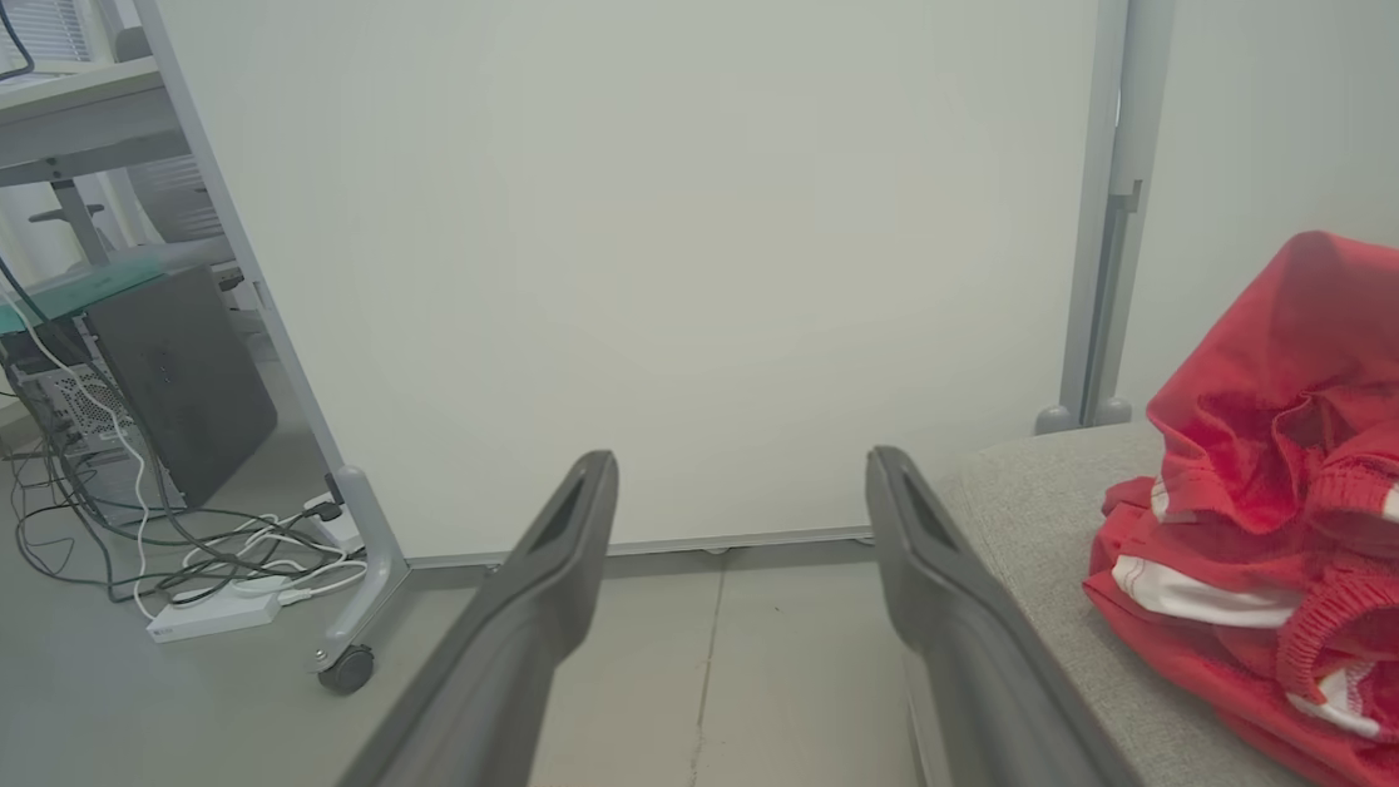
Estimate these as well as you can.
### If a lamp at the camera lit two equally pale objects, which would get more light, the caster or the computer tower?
the caster

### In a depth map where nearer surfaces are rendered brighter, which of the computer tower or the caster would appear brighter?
the caster

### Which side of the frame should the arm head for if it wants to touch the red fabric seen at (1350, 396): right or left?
right

